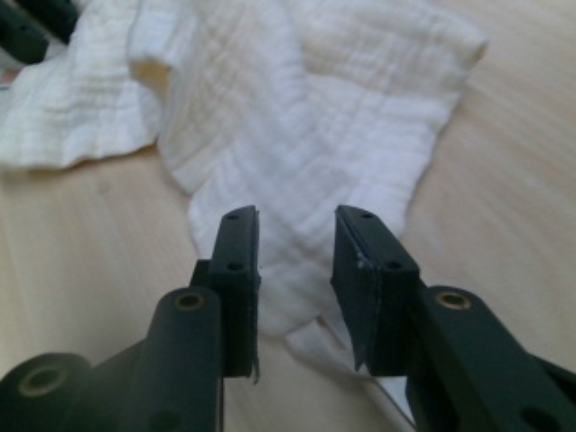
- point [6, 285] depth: 133 mm
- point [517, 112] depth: 157 mm
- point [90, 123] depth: 165 mm
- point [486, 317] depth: 66 mm
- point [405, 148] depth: 130 mm
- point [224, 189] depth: 125 mm
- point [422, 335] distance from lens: 68 mm
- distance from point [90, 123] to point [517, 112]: 175 mm
